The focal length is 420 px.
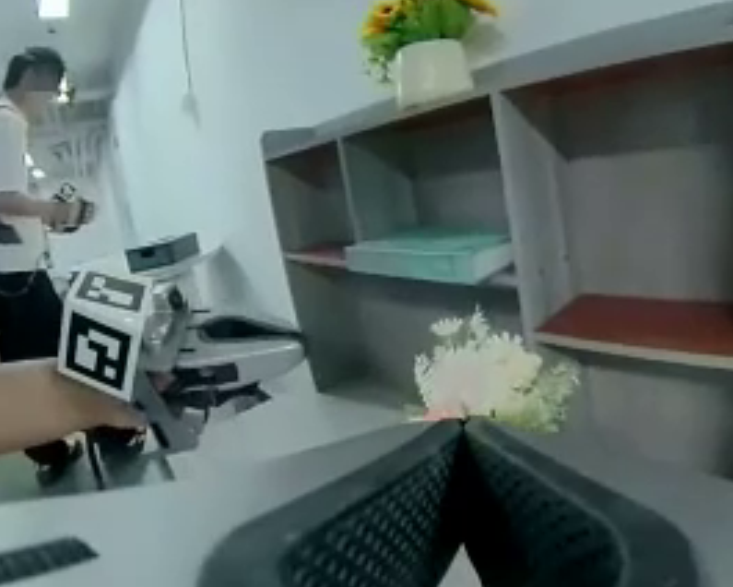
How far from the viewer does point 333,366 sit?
988 millimetres

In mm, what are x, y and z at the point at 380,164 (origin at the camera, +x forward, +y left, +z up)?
(649, -18, 203)

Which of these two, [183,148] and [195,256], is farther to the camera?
[183,148]

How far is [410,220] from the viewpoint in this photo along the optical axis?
0.692 meters

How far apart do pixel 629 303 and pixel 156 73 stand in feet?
7.612

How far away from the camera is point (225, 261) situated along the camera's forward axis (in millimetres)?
1662

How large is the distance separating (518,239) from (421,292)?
0.351m

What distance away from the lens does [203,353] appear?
0.349m

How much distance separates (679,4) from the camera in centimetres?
27.5

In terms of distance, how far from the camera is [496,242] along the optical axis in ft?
1.555

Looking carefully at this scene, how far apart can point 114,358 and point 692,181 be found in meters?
0.542

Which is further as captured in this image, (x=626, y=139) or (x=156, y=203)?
(x=156, y=203)

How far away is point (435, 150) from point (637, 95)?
0.326 metres

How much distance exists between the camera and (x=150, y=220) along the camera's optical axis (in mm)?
2753

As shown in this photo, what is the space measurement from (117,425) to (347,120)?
62.5cm

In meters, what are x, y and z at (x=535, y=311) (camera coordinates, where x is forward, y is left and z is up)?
(0.435, -0.182, -0.023)

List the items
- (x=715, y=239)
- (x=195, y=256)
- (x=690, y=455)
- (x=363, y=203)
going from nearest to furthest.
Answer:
(x=715, y=239) < (x=690, y=455) < (x=363, y=203) < (x=195, y=256)

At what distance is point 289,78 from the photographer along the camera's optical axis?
920 millimetres

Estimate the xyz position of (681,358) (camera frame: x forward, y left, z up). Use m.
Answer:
(0.303, -0.269, -0.068)

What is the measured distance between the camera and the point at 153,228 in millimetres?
2713

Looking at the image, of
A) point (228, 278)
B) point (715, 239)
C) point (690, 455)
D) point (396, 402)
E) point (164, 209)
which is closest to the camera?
point (715, 239)

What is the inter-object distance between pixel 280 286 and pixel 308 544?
1.265 metres

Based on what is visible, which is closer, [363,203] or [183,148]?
[363,203]
